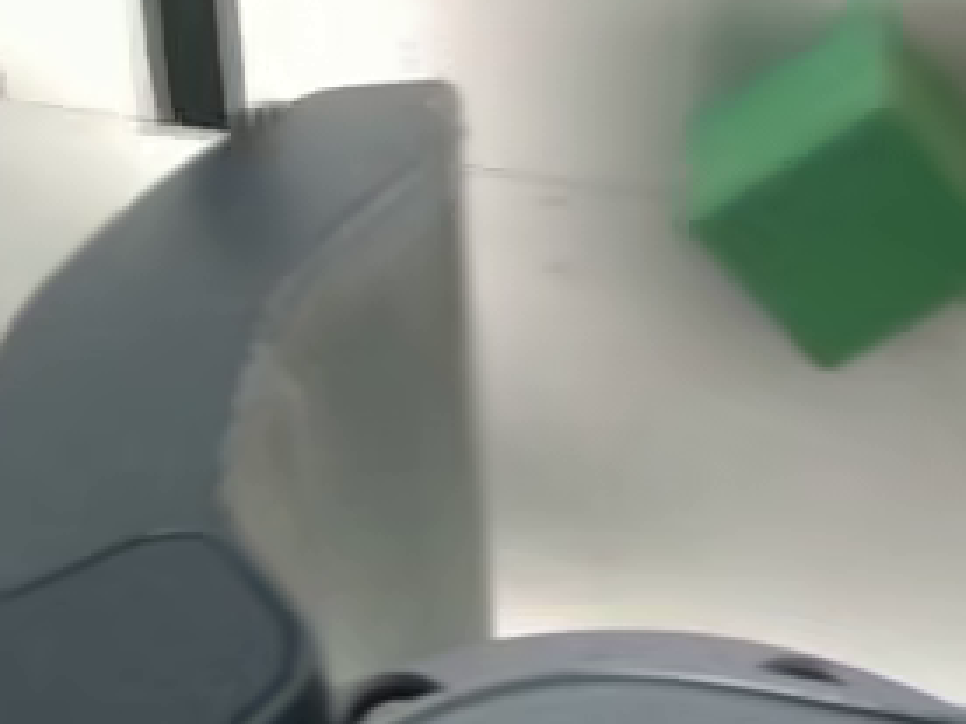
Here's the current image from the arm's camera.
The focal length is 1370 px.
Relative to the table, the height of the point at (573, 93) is 0 mm.
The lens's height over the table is 230 mm.
